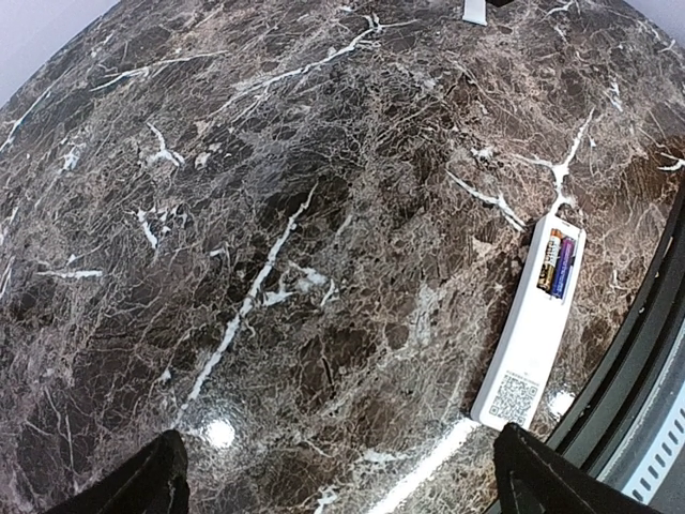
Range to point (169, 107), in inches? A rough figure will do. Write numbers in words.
twelve inches
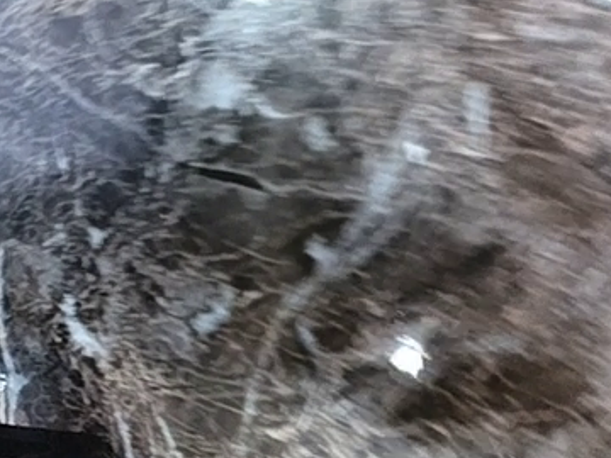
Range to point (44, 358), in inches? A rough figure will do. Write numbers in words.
six inches
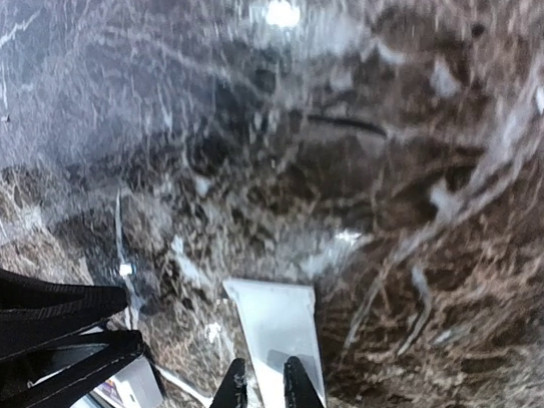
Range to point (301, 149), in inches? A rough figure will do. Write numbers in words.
three inches
